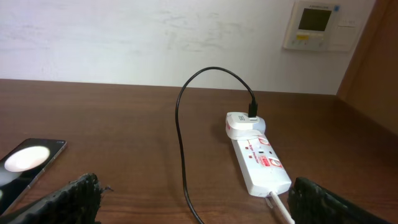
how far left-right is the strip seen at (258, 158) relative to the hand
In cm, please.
10.0 to the right
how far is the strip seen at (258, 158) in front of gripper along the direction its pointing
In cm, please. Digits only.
20.1
